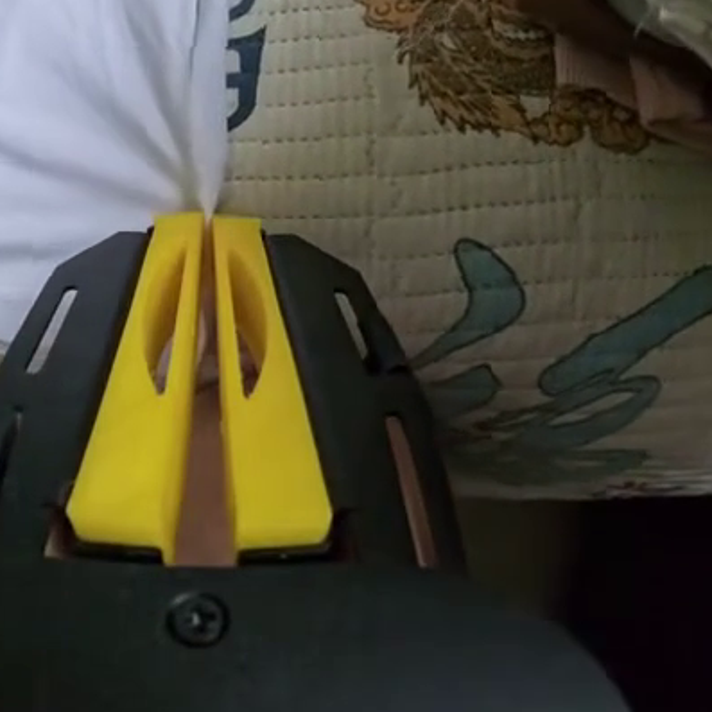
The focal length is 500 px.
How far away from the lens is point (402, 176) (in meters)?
0.221

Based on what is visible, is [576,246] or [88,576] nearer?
[88,576]

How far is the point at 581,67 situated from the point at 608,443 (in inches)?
7.77

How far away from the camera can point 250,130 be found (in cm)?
21.5

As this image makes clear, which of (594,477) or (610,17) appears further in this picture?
(594,477)

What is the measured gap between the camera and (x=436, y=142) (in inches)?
8.69

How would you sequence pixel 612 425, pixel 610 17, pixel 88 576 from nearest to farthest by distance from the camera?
pixel 88 576, pixel 610 17, pixel 612 425

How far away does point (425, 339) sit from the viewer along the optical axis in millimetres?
239

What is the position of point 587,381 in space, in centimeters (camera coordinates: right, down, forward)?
(11.7, 1.7, 25.3)

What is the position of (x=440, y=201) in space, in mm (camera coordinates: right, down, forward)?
(40, -67, 223)

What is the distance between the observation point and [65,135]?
0.647ft

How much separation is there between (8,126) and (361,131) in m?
0.181

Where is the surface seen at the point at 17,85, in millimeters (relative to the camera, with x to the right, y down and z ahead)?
(-172, -137, 194)

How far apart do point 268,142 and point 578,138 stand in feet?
0.492

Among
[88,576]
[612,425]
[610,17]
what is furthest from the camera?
[612,425]

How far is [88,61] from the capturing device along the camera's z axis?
198 mm

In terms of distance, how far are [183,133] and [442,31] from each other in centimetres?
13.9

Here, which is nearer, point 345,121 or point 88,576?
point 88,576

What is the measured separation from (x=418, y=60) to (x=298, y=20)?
64mm

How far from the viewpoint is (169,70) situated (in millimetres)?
202

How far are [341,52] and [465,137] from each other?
0.072 meters

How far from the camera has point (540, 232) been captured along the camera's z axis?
0.746 ft

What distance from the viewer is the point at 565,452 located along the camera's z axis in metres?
0.297
